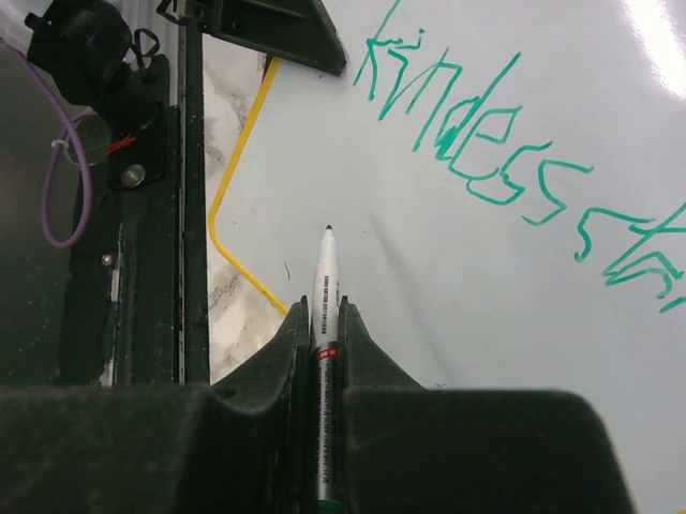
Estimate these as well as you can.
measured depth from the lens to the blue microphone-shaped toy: Can't see any blue microphone-shaped toy
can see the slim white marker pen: Yes
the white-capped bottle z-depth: No white-capped bottle in view
